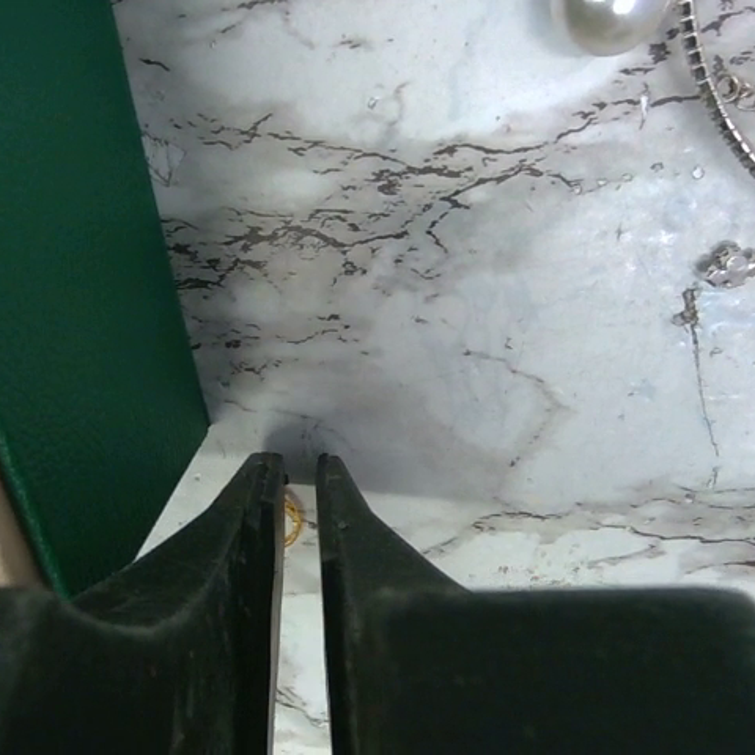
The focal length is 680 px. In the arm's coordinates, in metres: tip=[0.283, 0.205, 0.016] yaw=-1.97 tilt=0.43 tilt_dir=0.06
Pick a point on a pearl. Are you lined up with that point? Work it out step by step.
Pearl: at (612, 35)
Spot straight below the gripper: (301, 461)
Offset right in the picture ≈ 0.050 m
Offset up in the picture ≈ 0.085 m
Picture right, in the arm's axes = (cos(yaw), sin(yaw)) = (cos(-1.97), sin(-1.97)) = (-0.389, -0.921)
Picture up, in the arm's axes = (-sin(yaw), cos(yaw)) = (0.921, -0.389)
Move = offset right · picture right + offset up · picture up = 0.050 · (-0.389, -0.921) + 0.085 · (0.921, -0.389) = (0.059, -0.079) m
Goal = tip + move = (0.283, 0.205) + (0.059, -0.079) = (0.342, 0.126) m
Length of the move = √(0.059² + (-0.079)²) = 0.099 m
Lined up (within 0.02 m)? 0.099 ≥ 0.02, so no
